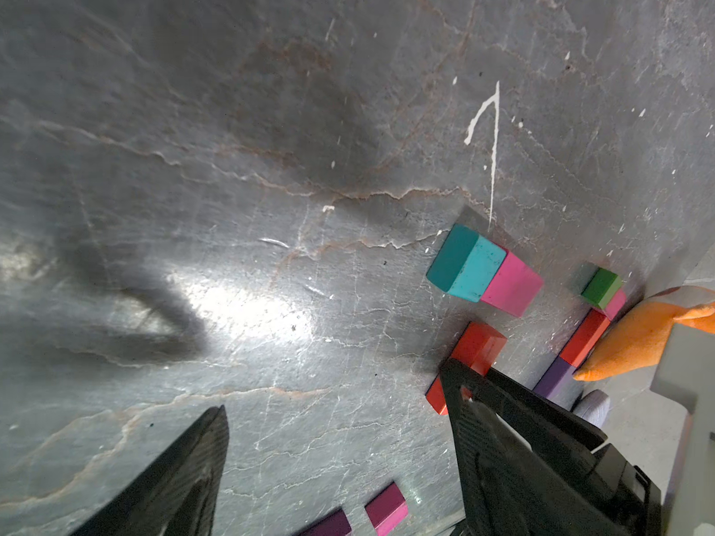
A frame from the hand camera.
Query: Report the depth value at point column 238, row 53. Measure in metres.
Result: 0.071 m.
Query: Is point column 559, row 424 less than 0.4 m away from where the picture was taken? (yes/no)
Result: Yes.
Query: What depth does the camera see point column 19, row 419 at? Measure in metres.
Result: 0.081 m.
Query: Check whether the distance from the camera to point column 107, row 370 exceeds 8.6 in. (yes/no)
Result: No.
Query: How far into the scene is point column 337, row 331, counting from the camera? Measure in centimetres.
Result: 13.5 cm.
